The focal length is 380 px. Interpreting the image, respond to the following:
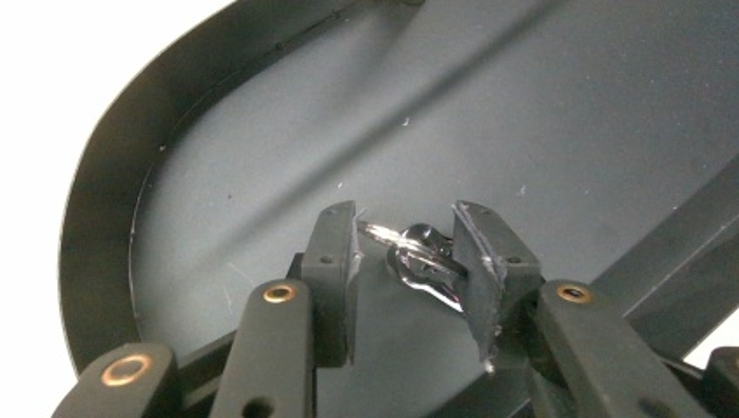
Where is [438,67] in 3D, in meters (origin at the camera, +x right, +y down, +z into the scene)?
(0.026, -0.054, 0.142)

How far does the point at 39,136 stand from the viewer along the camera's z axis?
0.127 meters

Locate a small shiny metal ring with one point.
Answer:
[417,260]

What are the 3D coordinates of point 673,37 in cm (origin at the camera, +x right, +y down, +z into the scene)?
(12.4, -7.0, 15.3)

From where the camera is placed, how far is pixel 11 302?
11.8 centimetres

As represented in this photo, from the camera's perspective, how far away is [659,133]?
14.5 cm

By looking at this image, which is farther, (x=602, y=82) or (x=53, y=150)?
(x=602, y=82)

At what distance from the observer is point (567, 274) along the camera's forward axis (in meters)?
0.132

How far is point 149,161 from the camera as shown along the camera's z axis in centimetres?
12.5

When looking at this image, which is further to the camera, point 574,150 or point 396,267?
point 574,150

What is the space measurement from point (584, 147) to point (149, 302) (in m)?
0.162

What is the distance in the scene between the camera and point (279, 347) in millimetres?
57

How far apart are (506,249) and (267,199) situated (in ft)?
0.267

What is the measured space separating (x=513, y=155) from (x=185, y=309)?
0.409 ft

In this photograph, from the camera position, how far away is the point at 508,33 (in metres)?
0.147

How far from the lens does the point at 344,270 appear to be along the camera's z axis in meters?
0.074

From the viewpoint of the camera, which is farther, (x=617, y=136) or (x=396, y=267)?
(x=617, y=136)

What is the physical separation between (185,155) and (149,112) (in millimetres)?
18
